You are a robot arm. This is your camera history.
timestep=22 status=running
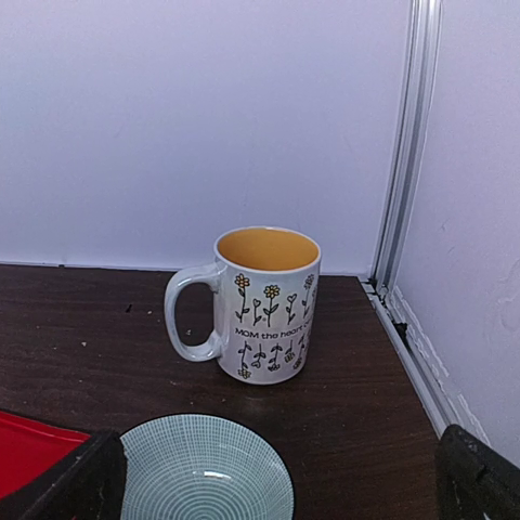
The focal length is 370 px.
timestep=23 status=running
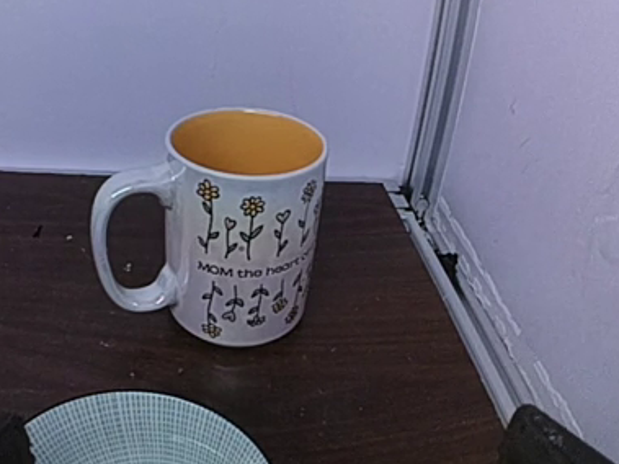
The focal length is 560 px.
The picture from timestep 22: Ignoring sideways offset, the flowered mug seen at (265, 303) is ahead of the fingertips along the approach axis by 171 millimeters.
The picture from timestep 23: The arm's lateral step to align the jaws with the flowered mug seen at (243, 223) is 8 millimeters to the left.
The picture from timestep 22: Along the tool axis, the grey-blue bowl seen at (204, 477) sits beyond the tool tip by 67 millimeters.
